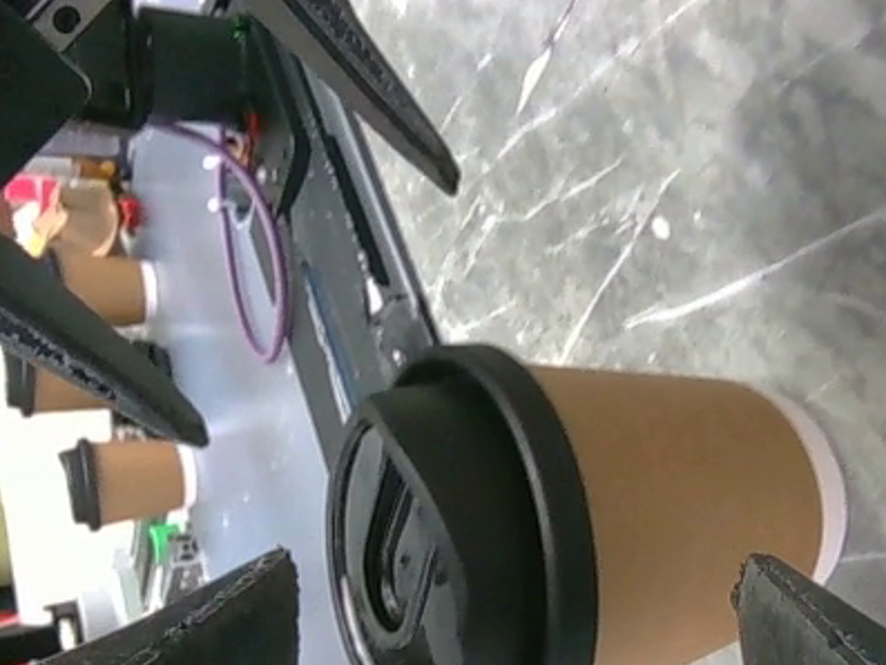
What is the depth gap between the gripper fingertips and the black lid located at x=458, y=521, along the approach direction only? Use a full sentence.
The axial distance from the jaws to the black lid located at x=458, y=521 is 0.3 inches.
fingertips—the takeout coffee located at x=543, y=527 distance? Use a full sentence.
Right now, the takeout coffee located at x=543, y=527 is 0.4 inches from the gripper tips.
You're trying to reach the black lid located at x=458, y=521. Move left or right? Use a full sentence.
In this image, the black lid located at x=458, y=521 sits on the gripper's left.
